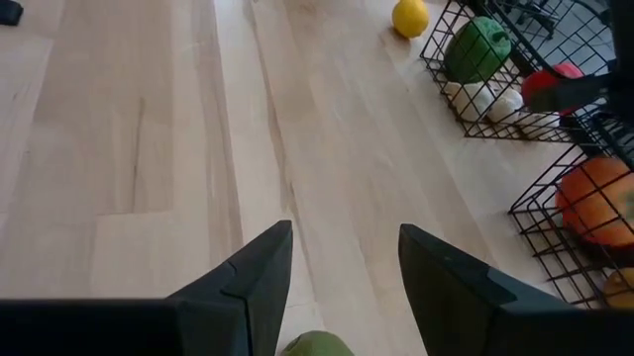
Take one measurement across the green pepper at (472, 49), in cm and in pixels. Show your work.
True size ≈ 7.6 cm
Endpoints: (455, 33), (495, 72)
Size in the image = √((495 − 455)² + (72 − 33)²) = 56 px
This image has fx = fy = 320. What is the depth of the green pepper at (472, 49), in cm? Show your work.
Depth = focal length × true size ÷ size in the image = 320 × 7.6 ÷ 56 = 43.4 cm
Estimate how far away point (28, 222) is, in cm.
19.7
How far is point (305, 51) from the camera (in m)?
0.393
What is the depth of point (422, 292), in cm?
8.7
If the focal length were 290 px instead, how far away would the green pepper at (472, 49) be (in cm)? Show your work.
Depth = focal length × true size ÷ size in the image = 290 × 7.6 ÷ 56 = 39.4 cm
